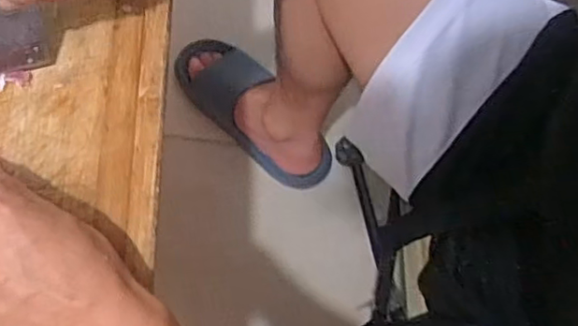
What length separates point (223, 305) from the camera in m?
0.821

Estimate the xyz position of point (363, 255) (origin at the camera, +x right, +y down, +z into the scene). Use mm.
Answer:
(96, 125, 885)

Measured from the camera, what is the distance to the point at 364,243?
89.3 centimetres

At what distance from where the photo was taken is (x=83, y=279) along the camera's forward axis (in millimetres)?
310

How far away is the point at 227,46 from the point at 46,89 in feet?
1.815

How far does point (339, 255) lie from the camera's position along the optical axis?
883 millimetres

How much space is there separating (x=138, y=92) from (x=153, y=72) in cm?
1.9

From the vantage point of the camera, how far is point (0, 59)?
38.0cm

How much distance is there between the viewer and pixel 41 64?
39.9 cm

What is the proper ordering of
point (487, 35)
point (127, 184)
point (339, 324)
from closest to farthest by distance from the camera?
point (127, 184) < point (487, 35) < point (339, 324)

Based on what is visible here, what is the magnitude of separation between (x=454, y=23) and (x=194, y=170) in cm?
48.0

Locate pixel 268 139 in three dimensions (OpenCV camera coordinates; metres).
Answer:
(-0.030, -0.032, 0.801)

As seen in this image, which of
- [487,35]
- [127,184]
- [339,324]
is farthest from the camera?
[339,324]

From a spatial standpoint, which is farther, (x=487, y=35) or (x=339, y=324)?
(x=339, y=324)

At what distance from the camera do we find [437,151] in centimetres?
56.6

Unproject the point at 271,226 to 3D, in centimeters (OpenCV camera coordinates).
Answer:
(-3.0, 8.9, 88.5)

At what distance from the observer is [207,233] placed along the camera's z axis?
0.855 metres

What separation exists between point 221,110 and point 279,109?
0.133 metres

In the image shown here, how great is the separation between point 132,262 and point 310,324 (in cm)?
50.1

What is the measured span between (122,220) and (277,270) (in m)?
0.498

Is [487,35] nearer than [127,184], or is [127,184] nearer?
[127,184]

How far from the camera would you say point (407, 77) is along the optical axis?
53.2cm
